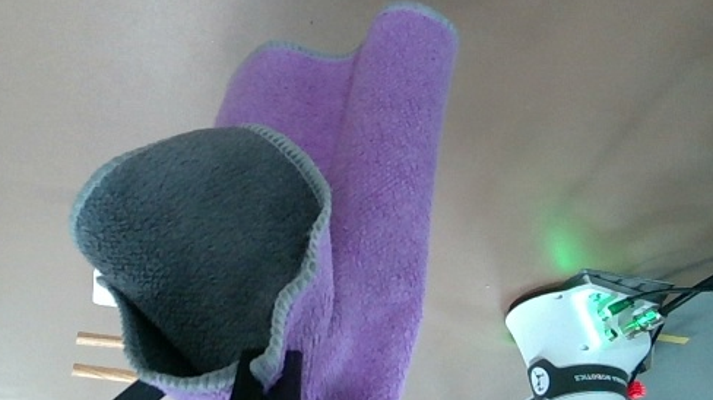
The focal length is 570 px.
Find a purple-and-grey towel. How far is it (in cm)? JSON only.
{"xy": [269, 231], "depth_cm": 21.0}
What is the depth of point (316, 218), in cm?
20.5
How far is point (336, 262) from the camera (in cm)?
20.5
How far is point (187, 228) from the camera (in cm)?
21.1
